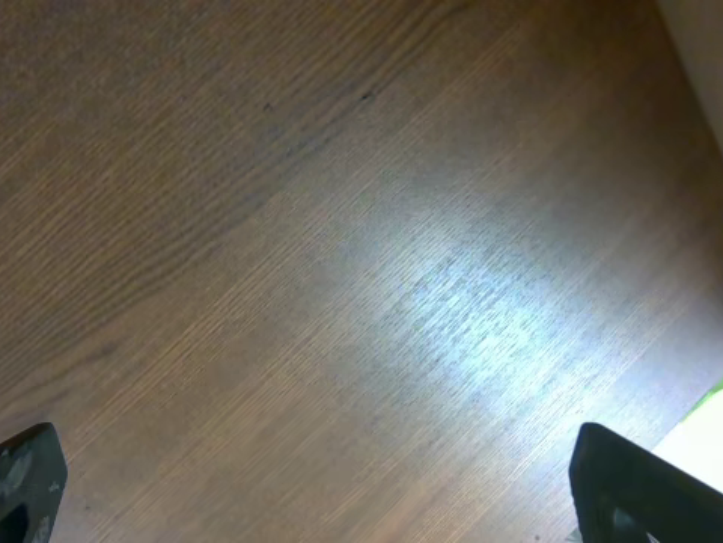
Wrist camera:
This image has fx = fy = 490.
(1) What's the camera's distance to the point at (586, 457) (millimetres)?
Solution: 93
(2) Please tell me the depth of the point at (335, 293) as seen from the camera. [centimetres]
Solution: 29
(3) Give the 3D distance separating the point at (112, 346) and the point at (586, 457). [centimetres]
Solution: 23
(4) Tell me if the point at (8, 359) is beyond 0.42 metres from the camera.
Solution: no
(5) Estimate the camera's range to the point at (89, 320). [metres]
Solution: 0.24
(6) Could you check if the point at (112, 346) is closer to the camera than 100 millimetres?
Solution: no
